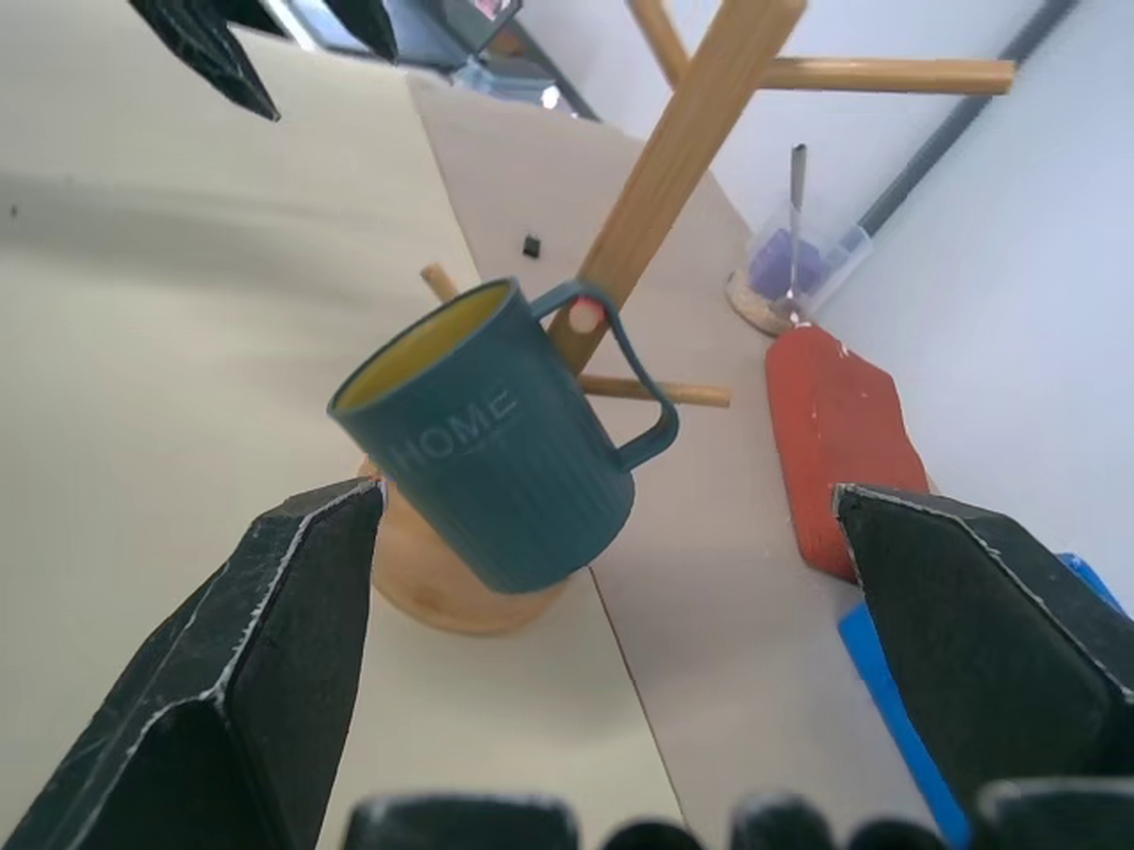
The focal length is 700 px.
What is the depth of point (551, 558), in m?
0.254
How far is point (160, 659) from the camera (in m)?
0.060
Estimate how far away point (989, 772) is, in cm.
7.0
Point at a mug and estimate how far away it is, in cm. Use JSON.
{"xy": [470, 408], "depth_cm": 22.0}
